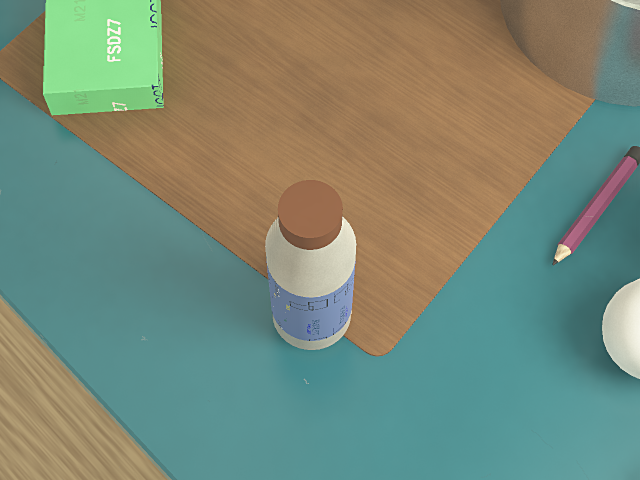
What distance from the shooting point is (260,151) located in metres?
0.666

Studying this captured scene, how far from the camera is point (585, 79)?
66.8 cm

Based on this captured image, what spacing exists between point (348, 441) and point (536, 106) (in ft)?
0.797

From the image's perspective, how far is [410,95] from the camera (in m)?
0.683

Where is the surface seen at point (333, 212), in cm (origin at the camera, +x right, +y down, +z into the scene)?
(0.6, -1.3, 50.2)

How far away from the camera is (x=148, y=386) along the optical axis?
23.78 inches

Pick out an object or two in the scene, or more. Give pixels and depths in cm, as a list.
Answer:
- bottle (311, 266): 51.9 cm

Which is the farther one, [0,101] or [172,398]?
[0,101]

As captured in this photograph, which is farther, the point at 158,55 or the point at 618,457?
the point at 158,55

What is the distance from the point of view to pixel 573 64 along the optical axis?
66.2cm

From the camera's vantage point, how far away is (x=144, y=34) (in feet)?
2.201

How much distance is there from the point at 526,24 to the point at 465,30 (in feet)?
0.149

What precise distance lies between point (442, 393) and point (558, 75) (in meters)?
0.219

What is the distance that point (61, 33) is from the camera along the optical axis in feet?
2.202

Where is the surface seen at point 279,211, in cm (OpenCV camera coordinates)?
(-1.9, -1.3, 50.2)

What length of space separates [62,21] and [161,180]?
119mm

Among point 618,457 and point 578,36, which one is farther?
point 578,36

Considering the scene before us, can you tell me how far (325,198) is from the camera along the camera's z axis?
19.87 inches
